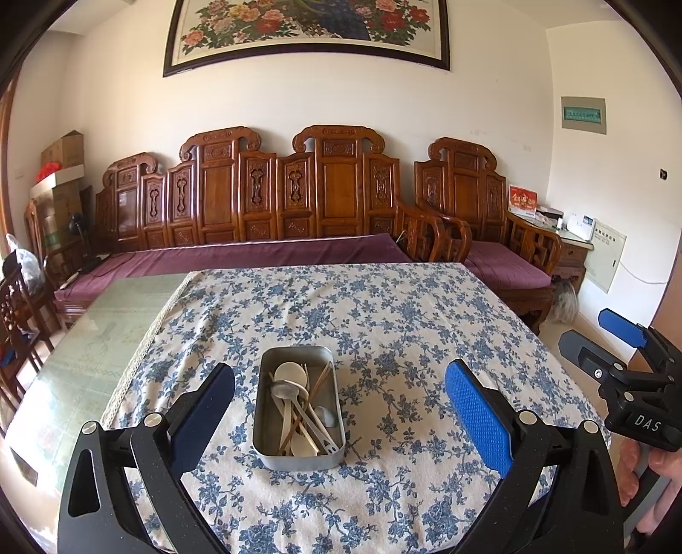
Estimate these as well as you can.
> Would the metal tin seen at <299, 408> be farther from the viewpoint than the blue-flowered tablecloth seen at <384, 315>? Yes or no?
no
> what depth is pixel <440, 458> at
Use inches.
Depth: 12.2 in.
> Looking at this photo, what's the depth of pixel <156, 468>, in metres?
Close to 0.046 m.
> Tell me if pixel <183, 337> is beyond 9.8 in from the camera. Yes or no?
yes
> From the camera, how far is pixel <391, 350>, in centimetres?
It's 52.6 cm away.
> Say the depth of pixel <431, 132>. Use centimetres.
It's about 135.0 cm away.
